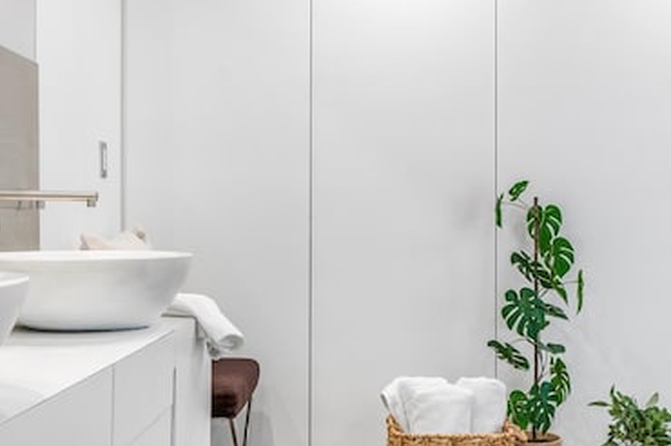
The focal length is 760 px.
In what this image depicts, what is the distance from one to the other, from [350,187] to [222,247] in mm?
510

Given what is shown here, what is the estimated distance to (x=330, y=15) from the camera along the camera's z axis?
2.74m

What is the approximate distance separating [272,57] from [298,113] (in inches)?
8.8

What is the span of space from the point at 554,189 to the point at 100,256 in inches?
68.3

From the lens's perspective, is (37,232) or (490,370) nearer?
(37,232)

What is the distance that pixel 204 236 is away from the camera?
2752 mm

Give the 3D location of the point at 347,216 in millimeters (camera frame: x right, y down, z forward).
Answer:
(43, -23, 2732)

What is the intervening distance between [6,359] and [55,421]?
276mm

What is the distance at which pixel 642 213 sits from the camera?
268 cm

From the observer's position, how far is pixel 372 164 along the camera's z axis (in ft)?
8.95

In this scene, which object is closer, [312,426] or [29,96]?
[29,96]

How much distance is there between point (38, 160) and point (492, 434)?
1483 millimetres

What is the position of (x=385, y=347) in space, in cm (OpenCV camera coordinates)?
(18, 44, 273)

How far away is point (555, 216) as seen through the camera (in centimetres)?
254

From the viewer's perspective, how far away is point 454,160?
2720 mm

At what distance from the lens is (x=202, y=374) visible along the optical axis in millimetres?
2062

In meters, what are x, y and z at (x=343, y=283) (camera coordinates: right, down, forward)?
(0.03, 0.22, 2.73)

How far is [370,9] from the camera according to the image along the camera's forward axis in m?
2.74

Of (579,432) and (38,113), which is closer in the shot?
(38,113)

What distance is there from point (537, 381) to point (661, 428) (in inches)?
16.3

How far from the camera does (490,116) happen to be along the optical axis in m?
2.72
